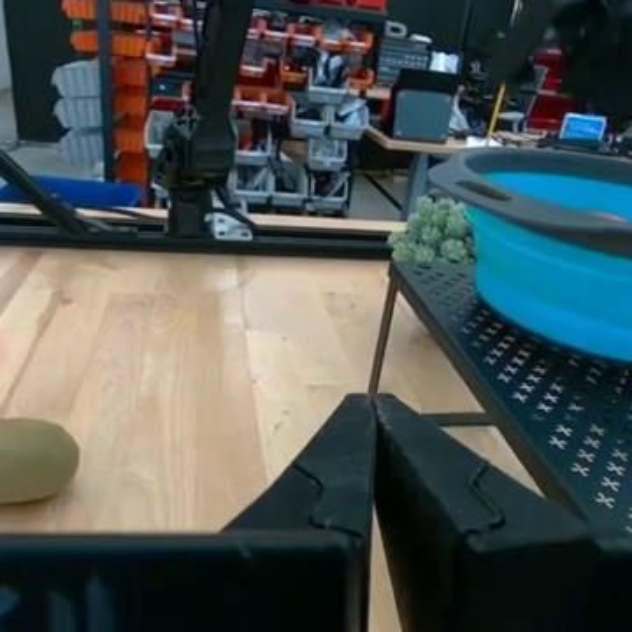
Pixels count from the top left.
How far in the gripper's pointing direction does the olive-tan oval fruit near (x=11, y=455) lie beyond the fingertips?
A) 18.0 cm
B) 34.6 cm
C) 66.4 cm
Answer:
A
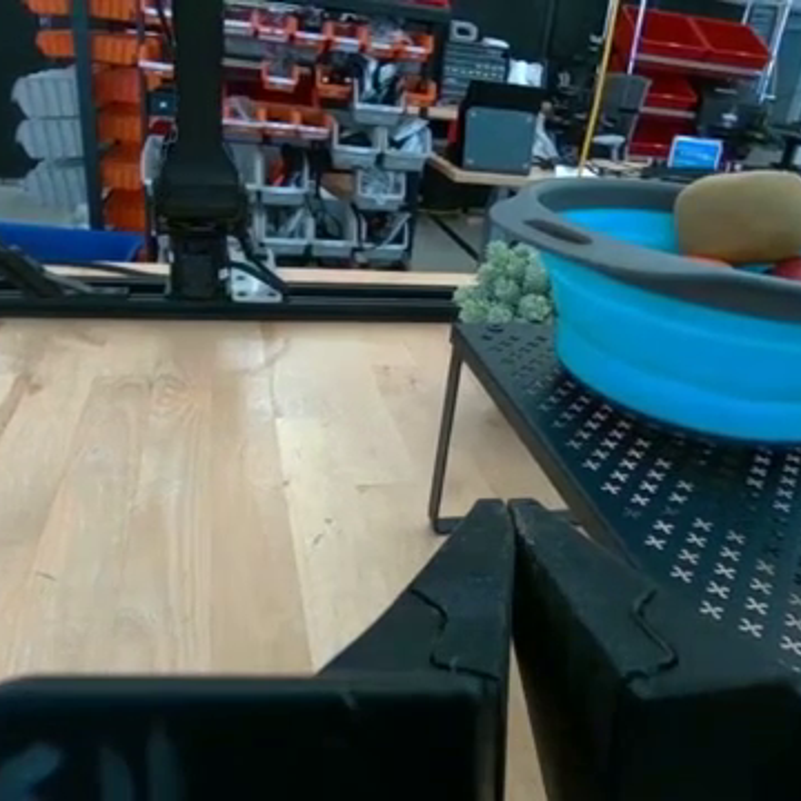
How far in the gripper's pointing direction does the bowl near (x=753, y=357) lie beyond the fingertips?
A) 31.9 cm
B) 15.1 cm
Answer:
B
